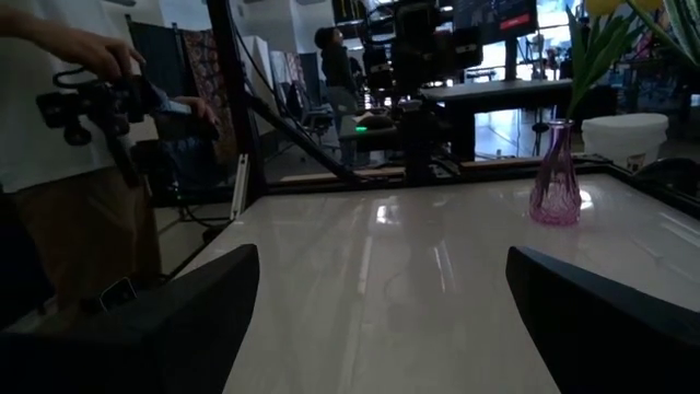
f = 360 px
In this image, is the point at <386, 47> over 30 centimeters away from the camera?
Yes
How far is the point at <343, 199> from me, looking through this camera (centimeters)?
70.7
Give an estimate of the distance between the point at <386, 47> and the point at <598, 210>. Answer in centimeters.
40.6
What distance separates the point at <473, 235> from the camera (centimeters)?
50.3
